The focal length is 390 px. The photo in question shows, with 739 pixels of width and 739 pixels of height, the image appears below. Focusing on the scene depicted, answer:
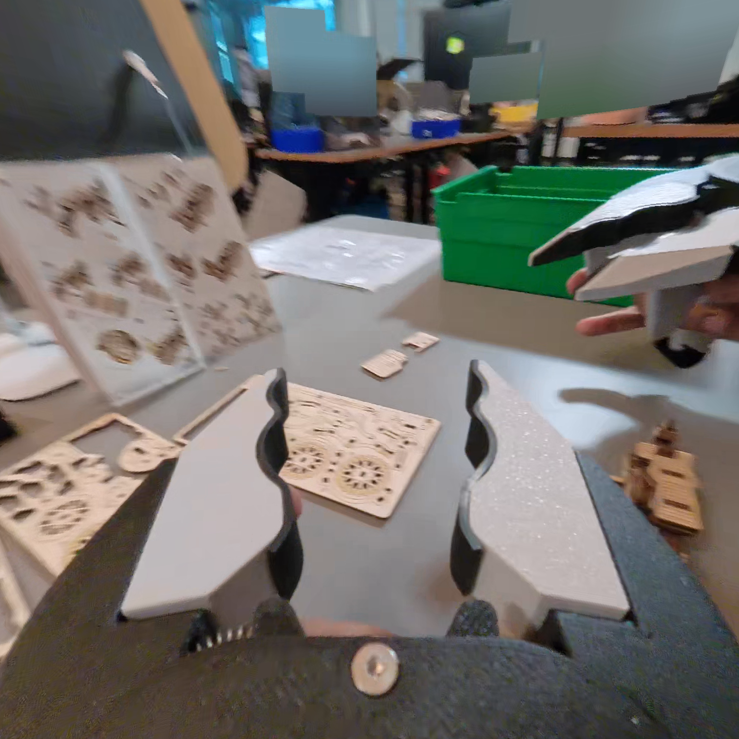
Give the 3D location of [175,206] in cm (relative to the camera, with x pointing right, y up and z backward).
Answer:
(-16.4, 13.5, -35.0)

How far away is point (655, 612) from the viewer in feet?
0.184

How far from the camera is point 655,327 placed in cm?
21.1

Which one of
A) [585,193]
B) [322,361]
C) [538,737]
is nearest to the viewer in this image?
[538,737]

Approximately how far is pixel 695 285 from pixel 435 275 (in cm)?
34.5

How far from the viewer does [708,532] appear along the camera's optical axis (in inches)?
7.44

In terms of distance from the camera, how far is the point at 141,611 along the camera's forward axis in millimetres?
58

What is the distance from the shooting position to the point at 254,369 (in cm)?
35.5

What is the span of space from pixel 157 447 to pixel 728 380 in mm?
426

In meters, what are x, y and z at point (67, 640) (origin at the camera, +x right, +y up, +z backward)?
(-0.043, -0.039, -0.054)

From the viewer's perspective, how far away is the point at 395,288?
1.630 ft

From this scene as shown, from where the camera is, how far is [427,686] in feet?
0.148

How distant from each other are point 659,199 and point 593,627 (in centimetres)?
24.8

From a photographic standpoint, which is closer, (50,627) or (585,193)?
(50,627)

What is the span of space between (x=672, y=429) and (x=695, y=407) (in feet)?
0.319

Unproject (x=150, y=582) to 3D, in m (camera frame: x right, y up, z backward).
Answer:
(-0.036, -0.035, -0.062)

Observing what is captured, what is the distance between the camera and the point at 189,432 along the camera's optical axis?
11.24 inches

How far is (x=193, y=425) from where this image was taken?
0.288m

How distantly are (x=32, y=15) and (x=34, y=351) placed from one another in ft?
0.878

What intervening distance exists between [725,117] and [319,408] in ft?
5.457

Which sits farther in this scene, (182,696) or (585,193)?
(585,193)

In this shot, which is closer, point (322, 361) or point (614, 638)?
point (614, 638)

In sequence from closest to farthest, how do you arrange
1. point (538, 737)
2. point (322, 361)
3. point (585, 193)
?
1. point (538, 737)
2. point (322, 361)
3. point (585, 193)
